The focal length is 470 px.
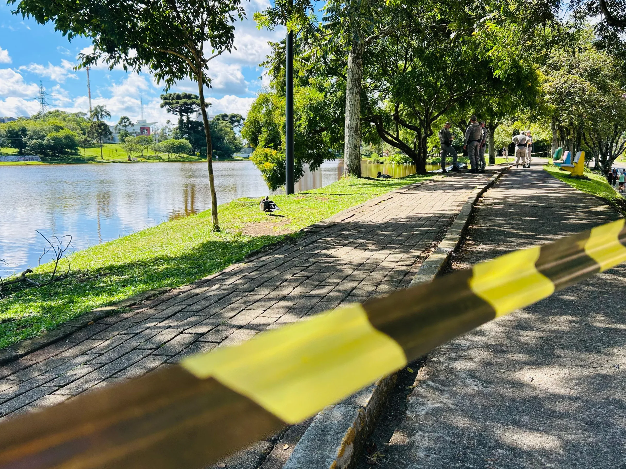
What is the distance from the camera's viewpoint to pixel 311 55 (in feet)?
61.0

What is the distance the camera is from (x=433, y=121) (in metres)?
26.6

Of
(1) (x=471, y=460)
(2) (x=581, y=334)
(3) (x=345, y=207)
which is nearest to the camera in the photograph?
(1) (x=471, y=460)

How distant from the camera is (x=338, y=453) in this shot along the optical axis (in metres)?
1.92

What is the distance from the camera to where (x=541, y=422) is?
2.30 m

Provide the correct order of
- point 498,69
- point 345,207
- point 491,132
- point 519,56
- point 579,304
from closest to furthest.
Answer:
1. point 579,304
2. point 345,207
3. point 519,56
4. point 498,69
5. point 491,132

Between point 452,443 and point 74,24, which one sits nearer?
point 452,443

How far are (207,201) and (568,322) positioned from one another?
59.5 feet

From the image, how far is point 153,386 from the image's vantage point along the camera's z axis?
2.93 ft

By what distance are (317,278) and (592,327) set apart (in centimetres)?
247

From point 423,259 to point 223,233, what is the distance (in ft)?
14.1

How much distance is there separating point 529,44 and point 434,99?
6822mm

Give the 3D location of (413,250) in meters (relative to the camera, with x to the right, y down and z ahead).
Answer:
(1.27, 0.21, 5.93)

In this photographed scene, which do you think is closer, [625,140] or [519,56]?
[519,56]

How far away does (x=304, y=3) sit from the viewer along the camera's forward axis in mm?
14125

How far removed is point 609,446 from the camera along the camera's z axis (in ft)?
6.86

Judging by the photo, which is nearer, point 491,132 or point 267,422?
point 267,422

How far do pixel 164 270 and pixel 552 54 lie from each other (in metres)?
25.8

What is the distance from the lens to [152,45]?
7.92 metres

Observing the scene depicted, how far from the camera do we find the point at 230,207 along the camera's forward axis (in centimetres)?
1372

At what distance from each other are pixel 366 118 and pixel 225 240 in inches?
575

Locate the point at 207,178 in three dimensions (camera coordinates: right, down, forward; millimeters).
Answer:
(-7747, -4112, 34301)

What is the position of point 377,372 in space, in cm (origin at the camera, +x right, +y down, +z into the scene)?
(15, 31, 106)
